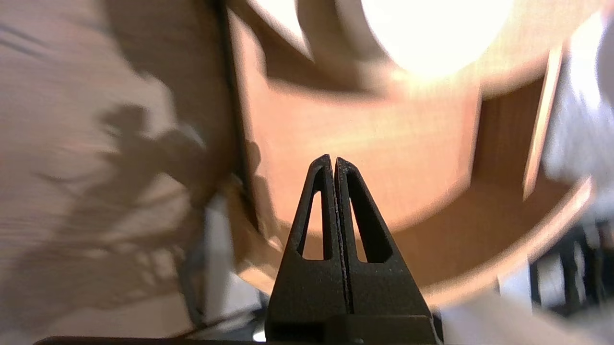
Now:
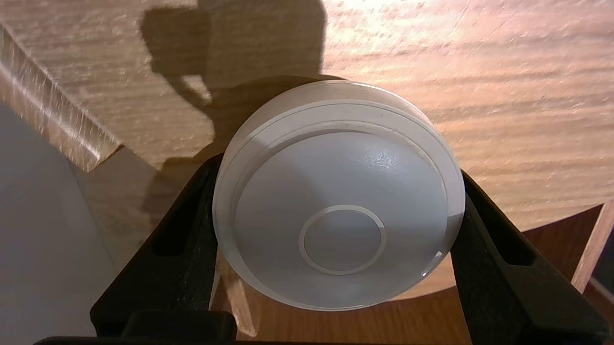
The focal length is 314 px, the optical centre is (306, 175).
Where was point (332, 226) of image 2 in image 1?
out of view
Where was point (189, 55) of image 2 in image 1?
out of view
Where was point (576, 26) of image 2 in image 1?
out of view
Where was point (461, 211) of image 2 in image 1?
out of view
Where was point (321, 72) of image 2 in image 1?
out of view
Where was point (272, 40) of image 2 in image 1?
out of view
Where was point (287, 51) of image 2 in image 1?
out of view
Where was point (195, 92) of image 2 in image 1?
out of view
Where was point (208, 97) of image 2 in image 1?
out of view
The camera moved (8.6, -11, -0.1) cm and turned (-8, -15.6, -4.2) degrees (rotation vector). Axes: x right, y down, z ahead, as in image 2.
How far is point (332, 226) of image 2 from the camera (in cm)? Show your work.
In image 1: out of view, so can't triangulate
Depth by eye ≈ 9.4 cm
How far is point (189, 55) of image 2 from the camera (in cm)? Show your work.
In image 1: out of view, so can't triangulate
Depth by eye ≈ 12.2 cm
